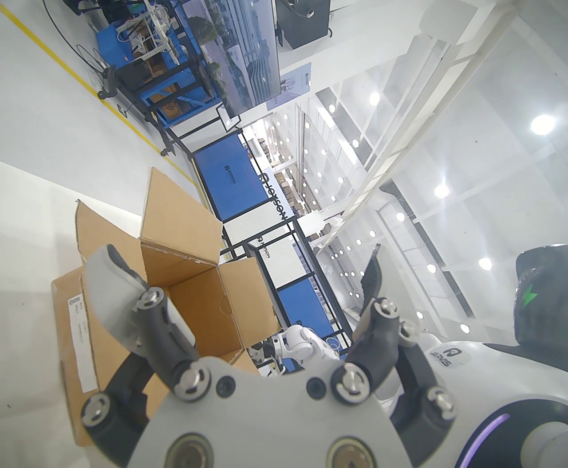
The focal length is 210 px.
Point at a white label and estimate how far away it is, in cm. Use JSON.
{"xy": [77, 314], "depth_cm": 28.3}
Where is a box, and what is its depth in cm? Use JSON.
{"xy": [207, 288], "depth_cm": 55.7}
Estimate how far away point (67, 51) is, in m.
1.586
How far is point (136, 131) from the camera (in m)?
2.278
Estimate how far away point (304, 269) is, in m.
3.367
